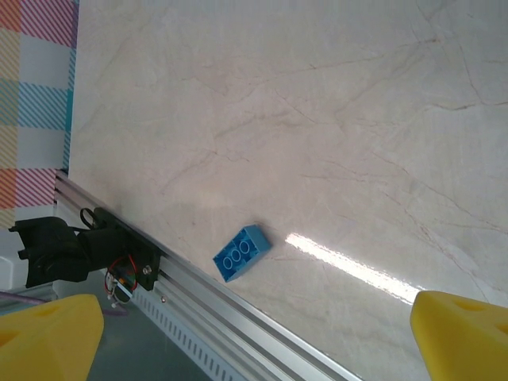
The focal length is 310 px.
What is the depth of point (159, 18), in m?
0.427
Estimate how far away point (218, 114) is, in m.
0.365
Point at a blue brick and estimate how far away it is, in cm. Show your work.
Pixel: (246, 249)
Edge pixels: (230, 242), (252, 264)
Span in pixels = √((252 - 230)² + (264 - 242)²) = 31 px
Actual span ≈ 3.4 cm
Distance from the camera = focal length × actual span / span in pixels = 310 × 3.4 / 31 = 34.0 cm
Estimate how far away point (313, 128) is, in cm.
28.8
